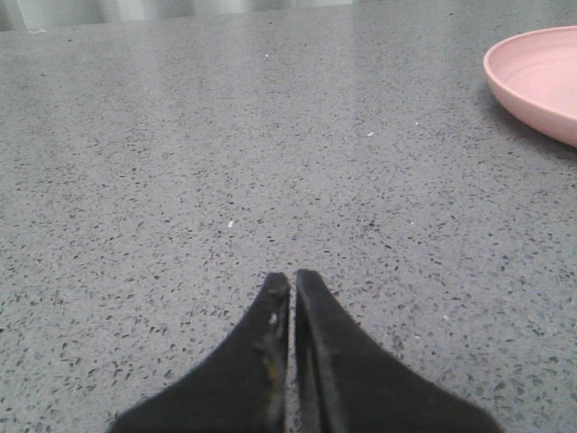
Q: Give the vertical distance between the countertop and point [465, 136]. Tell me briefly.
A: Its height is 0.000m.
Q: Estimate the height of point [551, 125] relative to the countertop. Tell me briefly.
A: It's 0.021m up.
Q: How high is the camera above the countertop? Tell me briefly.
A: The camera is at 0.135m.
